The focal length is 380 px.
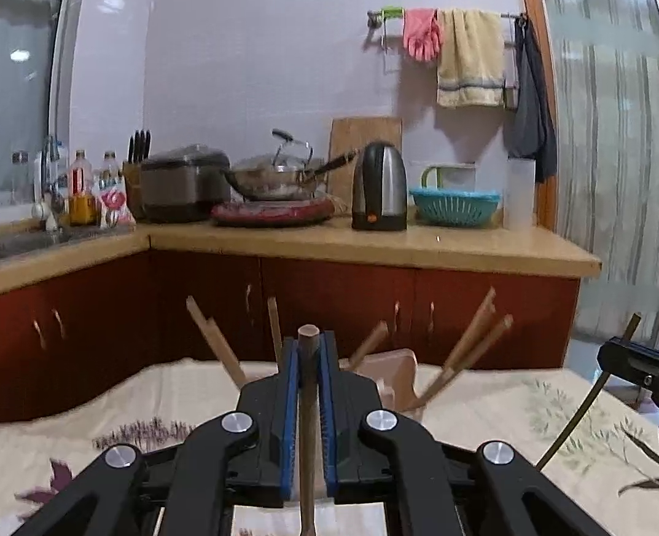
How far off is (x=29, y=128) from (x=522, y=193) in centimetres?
183.1

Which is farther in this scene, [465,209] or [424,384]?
[465,209]

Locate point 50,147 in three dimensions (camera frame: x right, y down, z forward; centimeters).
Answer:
(-97.1, -41.4, 100.0)

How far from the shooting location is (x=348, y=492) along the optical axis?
0.067m

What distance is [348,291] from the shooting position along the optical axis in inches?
32.68

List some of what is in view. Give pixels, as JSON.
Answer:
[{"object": "glass sliding door", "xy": [612, 147]}, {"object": "wooden chopstick", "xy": [307, 528]}]

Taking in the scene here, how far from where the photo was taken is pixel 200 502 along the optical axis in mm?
53

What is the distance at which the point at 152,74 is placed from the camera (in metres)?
1.480

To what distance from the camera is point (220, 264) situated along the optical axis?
0.918m

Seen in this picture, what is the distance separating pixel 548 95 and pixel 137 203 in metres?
1.458

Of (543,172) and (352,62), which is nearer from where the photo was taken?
(543,172)

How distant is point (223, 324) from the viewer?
3.147 feet

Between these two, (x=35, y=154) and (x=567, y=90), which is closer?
(x=35, y=154)

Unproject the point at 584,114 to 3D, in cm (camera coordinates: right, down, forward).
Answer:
(110.6, -63.4, 123.7)

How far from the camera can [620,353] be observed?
165 mm

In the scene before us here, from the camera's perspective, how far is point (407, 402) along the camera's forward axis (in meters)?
0.382

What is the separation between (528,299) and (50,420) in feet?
3.069

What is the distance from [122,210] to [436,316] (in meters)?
1.024
